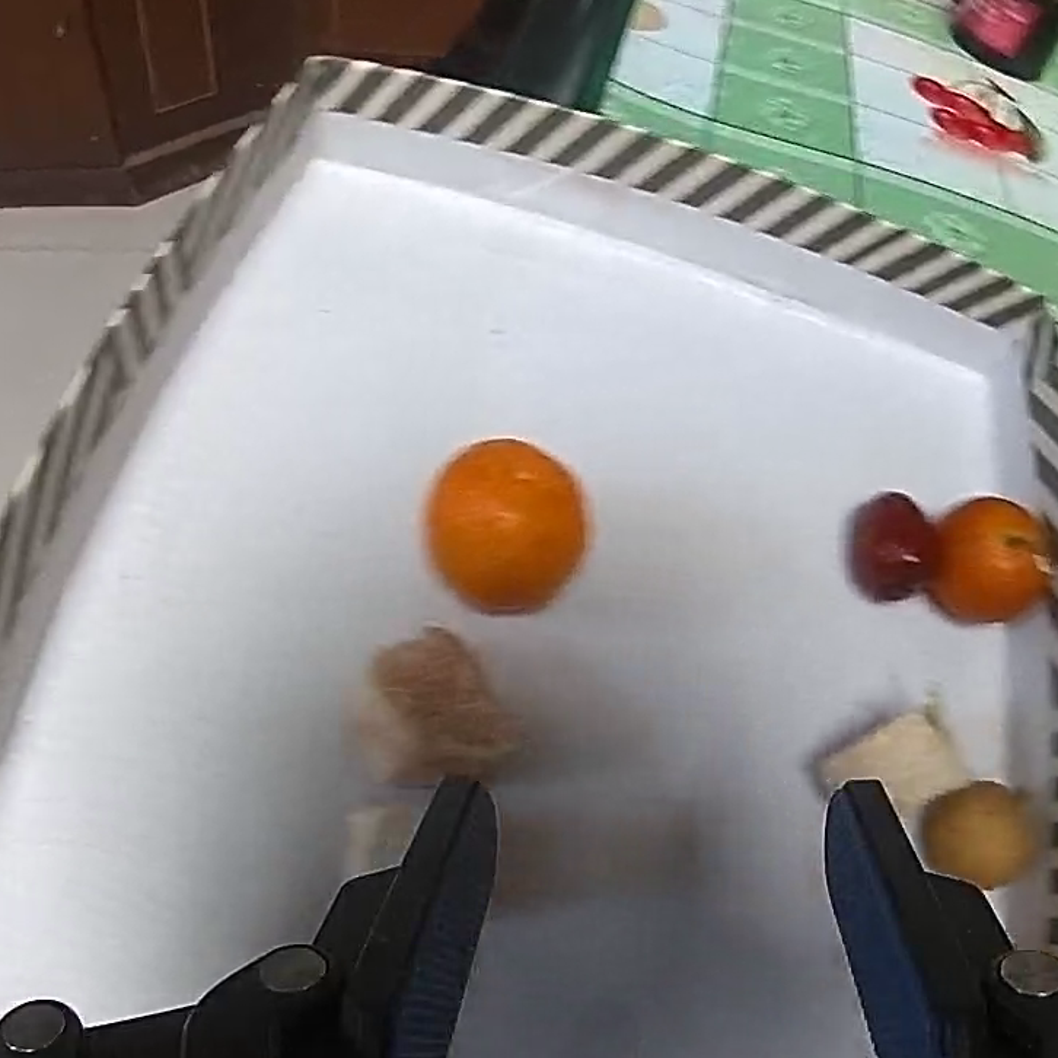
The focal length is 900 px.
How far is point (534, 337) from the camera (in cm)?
22.3
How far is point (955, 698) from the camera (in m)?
0.21
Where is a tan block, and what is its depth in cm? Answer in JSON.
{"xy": [443, 711], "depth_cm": 15.9}
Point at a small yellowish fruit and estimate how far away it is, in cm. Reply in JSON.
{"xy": [982, 835], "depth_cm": 17.8}
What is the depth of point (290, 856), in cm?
15.5
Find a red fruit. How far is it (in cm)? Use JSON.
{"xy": [888, 547], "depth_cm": 20.7}
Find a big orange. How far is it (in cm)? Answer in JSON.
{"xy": [509, 525], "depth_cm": 16.7}
